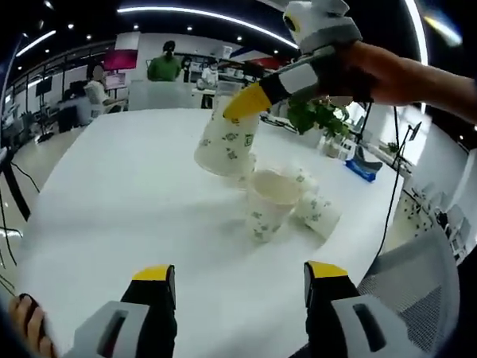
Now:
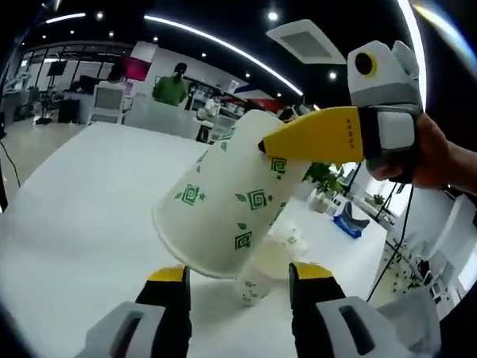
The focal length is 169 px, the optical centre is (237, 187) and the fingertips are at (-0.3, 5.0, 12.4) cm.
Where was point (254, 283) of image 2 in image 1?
[261, 213]
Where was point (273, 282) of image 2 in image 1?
[279, 208]
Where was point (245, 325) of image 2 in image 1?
[259, 261]
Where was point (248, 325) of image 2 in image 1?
[262, 261]
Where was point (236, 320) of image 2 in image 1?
[249, 255]
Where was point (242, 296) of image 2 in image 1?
[254, 231]
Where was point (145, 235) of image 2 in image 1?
[162, 201]
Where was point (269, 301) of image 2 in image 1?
[282, 238]
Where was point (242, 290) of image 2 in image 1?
[252, 225]
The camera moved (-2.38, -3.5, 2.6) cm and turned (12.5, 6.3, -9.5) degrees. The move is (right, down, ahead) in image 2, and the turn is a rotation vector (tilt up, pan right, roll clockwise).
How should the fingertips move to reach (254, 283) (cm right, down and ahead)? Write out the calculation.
Match in image 1: (261, 213)
Lens distortion: too large to triangulate
Estimated depth ≈ 18.7 cm
Right of the camera ≈ 2.2 cm
Down from the camera ≈ 12.0 cm
From the fingertips = (right, down, depth) − fingertips = (2.2, 12.0, 18.7) − (-0.3, 5.0, 12.4) = (2.5, 7.0, 6.3) cm
If I closed now, would that point be between the fingertips? no
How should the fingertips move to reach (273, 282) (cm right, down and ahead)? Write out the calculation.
Match in image 1: (279, 208)
Lens distortion: too large to triangulate
Estimated depth ≈ 18.1 cm
Right of the camera ≈ 4.4 cm
Down from the camera ≈ 11.6 cm
From the fingertips = (right, down, depth) − fingertips = (4.4, 11.6, 18.1) − (-0.3, 5.0, 12.4) = (4.7, 6.6, 5.7) cm
If I closed now, would that point be between the fingertips? no
